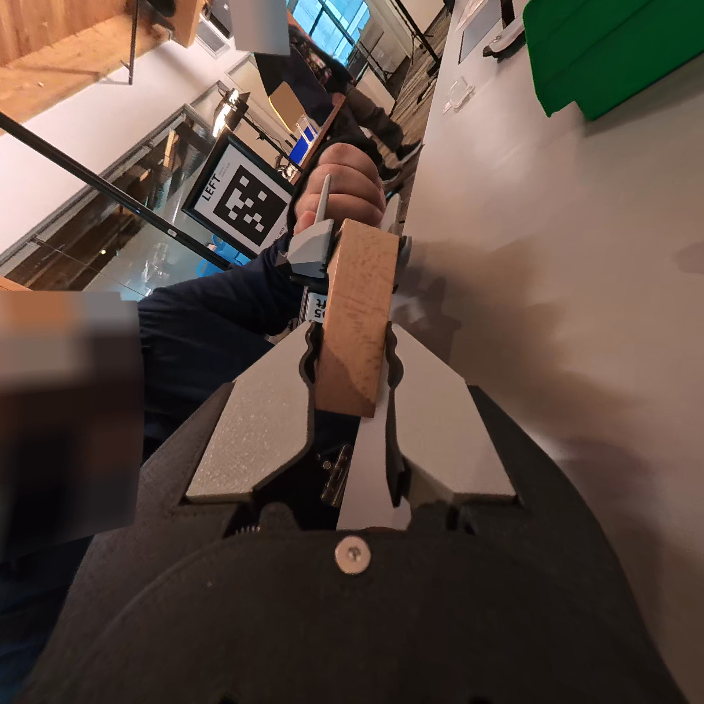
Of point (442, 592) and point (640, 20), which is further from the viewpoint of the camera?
point (640, 20)

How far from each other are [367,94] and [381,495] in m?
6.022

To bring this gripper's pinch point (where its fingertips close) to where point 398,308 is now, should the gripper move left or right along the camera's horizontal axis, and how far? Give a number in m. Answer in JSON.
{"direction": "right", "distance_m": 0.053}

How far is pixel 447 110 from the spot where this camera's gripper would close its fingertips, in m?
0.607

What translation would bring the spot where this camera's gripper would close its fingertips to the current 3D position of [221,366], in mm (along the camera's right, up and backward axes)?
(-196, -36, -290)

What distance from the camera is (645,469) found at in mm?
120

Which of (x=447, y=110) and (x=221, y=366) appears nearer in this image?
(x=221, y=366)

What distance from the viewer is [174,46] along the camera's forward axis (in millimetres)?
3970

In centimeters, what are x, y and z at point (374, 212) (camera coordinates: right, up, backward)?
(1.7, 10.9, -23.1)

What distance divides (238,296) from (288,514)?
0.478 meters

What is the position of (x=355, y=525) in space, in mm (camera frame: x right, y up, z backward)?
(2, -131, -224)

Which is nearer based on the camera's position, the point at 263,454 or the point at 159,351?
the point at 263,454

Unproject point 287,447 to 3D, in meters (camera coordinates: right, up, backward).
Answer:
(-0.016, -0.024, -0.073)

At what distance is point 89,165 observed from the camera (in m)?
3.121

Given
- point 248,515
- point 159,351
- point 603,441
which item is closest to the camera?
point 248,515

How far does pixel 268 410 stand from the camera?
8.3 cm

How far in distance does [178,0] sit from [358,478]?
6.063 meters

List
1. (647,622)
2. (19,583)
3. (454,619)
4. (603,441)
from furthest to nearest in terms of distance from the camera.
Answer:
(19,583) → (603,441) → (647,622) → (454,619)

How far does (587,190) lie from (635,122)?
5.6 centimetres

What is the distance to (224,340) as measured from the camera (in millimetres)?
465

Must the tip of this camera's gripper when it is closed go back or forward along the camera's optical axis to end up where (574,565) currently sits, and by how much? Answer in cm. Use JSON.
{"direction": "back", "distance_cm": 10.0}

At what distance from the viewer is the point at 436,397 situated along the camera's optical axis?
88 millimetres

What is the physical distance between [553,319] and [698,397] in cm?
7.6

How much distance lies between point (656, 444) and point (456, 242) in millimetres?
240

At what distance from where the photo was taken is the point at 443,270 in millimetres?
300

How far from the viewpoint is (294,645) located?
4.0 cm

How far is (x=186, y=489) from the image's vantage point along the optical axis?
6.3 cm
